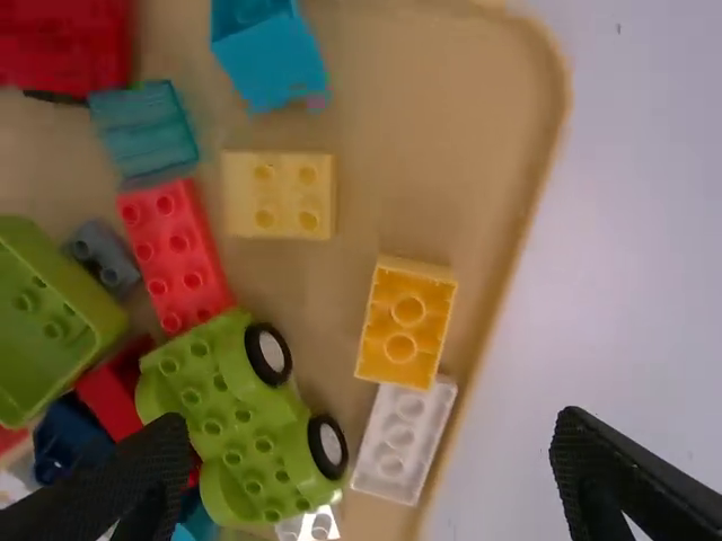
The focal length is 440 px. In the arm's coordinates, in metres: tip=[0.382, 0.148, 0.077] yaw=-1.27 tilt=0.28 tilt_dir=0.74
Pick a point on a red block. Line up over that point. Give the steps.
Red block: at (175, 254)
Where the gripper would land: (397, 323)
Offset right in the picture ≈ -0.092 m
Offset up in the picture ≈ 0.024 m
Picture right, in the arm's axes = (cos(yaw), sin(yaw)) = (cos(-1.27), sin(-1.27)) = (0.296, -0.955)
Picture up, in the arm's axes = (-sin(yaw), cos(yaw)) = (0.955, 0.296)
Move = offset right × picture right + offset up × picture up = -0.092 × (0.296, -0.955) + 0.024 × (0.955, 0.296) = (-0.004, 0.095) m
Target = tip + move = (0.382, 0.148) + (-0.004, 0.095) = (0.378, 0.243) m
Length of the move = √((-0.004)² + 0.095²) = 0.095 m
Lined up before moving (within 0.02 m)? 0.095 ≥ 0.02, so no
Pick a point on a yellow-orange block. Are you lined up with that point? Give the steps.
Yellow-orange block: at (406, 320)
Where the gripper would land: (397, 323)
Offset right in the picture ≈ 0.004 m
Offset up in the picture ≈ 0.001 m
Picture right, in the arm's axes = (cos(yaw), sin(yaw)) = (cos(-1.27), sin(-1.27)) = (0.296, -0.955)
Picture up, in the arm's axes = (-sin(yaw), cos(yaw)) = (0.955, 0.296)
Move = offset right × picture right + offset up × picture up = 0.004 × (0.296, -0.955) + 0.001 × (0.955, 0.296) = (0.002, -0.004) m
Target = tip + move = (0.382, 0.148) + (0.002, -0.004) = (0.384, 0.144) m
Length of the move = √(0.002² + (-0.004)²) = 0.004 m
Lined up (within 0.02 m)? 0.004 < 0.02, so yes
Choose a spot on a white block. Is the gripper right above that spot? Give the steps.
White block: at (405, 441)
Where the gripper would land: (397, 323)
Offset right in the picture ≈ 0.003 m
Offset up in the picture ≈ -0.060 m
Picture right, in the arm's axes = (cos(yaw), sin(yaw)) = (cos(-1.27), sin(-1.27)) = (0.296, -0.955)
Picture up, in the arm's axes = (-sin(yaw), cos(yaw)) = (0.955, 0.296)
Move = offset right × picture right + offset up × picture up = 0.003 × (0.296, -0.955) + (-0.060) × (0.955, 0.296) = (-0.056, -0.021) m
Target = tip + move = (0.382, 0.148) + (-0.056, -0.021) = (0.326, 0.127) m
Length of the move = √((-0.056)² + (-0.021)²) = 0.060 m
Lined up (within 0.02 m)? 0.060 ≥ 0.02, so no
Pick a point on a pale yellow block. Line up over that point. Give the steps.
Pale yellow block: at (278, 196)
Where the gripper would land: (397, 323)
Offset right in the picture ≈ -0.045 m
Offset up in the picture ≈ 0.048 m
Picture right, in the arm's axes = (cos(yaw), sin(yaw)) = (cos(-1.27), sin(-1.27)) = (0.296, -0.955)
Picture up, in the arm's axes = (-sin(yaw), cos(yaw)) = (0.955, 0.296)
Move = offset right × picture right + offset up × picture up = -0.045 × (0.296, -0.955) + 0.048 × (0.955, 0.296) = (0.033, 0.057) m
Target = tip + move = (0.382, 0.148) + (0.033, 0.057) = (0.415, 0.205) m
Length of the move = √(0.033² + 0.057²) = 0.066 m
Lined up before moving (within 0.02 m)? 0.066 ≥ 0.02, so no
